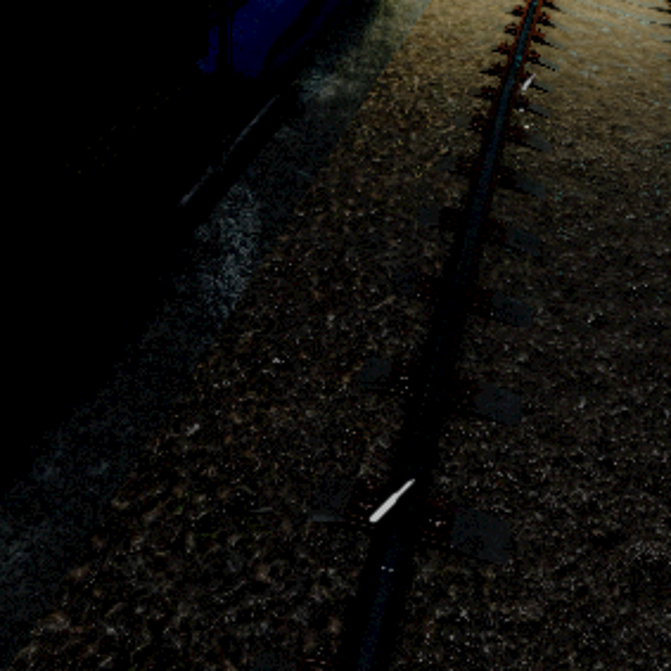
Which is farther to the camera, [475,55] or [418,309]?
[475,55]

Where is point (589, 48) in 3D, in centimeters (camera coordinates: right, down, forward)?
(282, -325, 794)

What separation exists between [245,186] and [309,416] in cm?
217

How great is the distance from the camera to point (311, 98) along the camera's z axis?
6.39 m

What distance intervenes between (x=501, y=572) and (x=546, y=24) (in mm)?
7082

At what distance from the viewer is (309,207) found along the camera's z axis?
511cm

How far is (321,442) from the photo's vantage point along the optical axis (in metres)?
3.59

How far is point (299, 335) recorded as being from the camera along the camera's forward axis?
13.6 feet

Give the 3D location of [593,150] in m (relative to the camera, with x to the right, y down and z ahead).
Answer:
(2.16, -1.57, 6.04)

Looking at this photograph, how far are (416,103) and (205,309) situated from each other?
9.86 ft

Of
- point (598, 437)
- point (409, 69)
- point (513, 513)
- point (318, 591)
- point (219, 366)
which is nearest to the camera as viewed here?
point (318, 591)

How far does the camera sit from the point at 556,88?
6.88m

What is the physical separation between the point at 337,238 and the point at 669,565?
2698mm

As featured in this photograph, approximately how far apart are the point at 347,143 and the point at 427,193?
36.9 inches

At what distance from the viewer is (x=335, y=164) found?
554cm

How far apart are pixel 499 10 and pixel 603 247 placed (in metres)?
4.70

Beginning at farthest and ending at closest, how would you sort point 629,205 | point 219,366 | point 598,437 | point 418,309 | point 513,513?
point 629,205, point 418,309, point 219,366, point 598,437, point 513,513

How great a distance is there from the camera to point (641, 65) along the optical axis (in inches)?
307

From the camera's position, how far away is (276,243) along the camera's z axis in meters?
4.81

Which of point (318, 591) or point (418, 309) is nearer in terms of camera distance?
point (318, 591)

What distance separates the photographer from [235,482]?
3461 millimetres

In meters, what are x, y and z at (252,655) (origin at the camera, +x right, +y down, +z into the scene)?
(-0.26, 1.09, 2.89)

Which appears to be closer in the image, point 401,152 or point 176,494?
point 176,494
